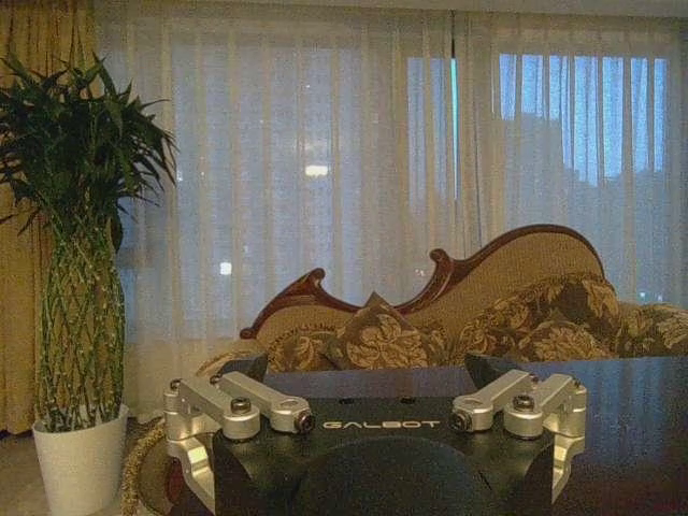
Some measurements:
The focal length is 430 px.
Need the farther of the surface at x=520, y=134 and the potted plant from the camera. Answer in a sentence. If something is missing from the image, reply None.
Answer: Depth comparison of the surface at x=520, y=134 and the potted plant: the farther is the surface at x=520, y=134.
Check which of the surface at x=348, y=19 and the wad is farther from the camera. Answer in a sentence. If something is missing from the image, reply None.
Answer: None
Looking at this photo, what's the depth of the surface at x=324, y=183? Answer in a sentence.
Answer: The distance between the lens and the surface at x=324, y=183 is 2.52 metres.
